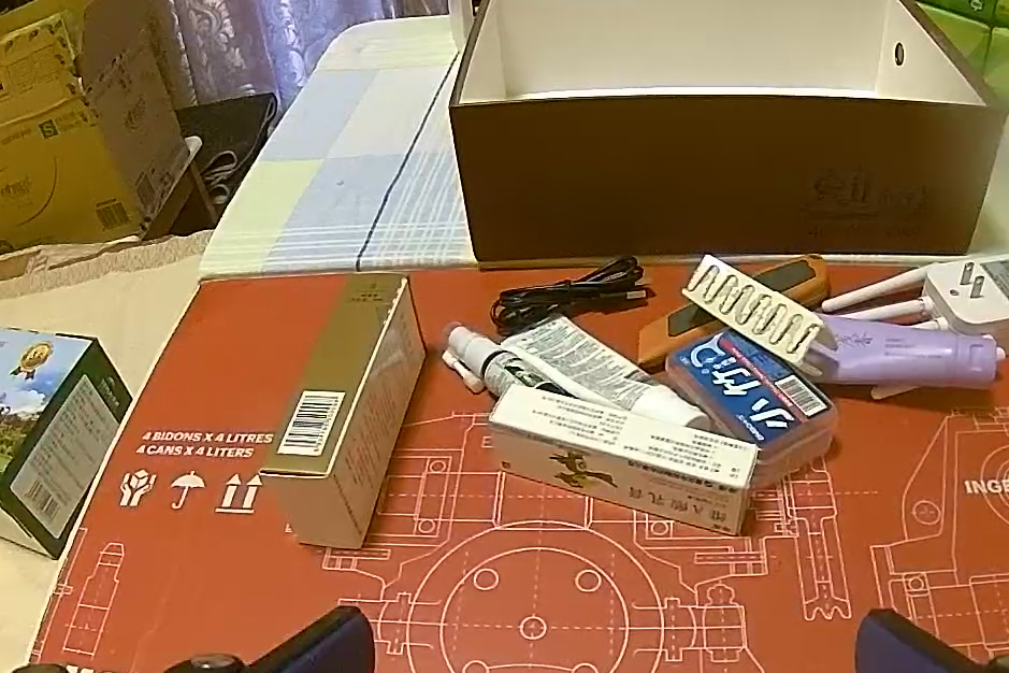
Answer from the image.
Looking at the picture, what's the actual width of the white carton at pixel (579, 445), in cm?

Approximately 4 cm

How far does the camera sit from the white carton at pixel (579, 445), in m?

Approximately 0.37 m

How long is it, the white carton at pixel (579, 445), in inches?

Approximately 5 in

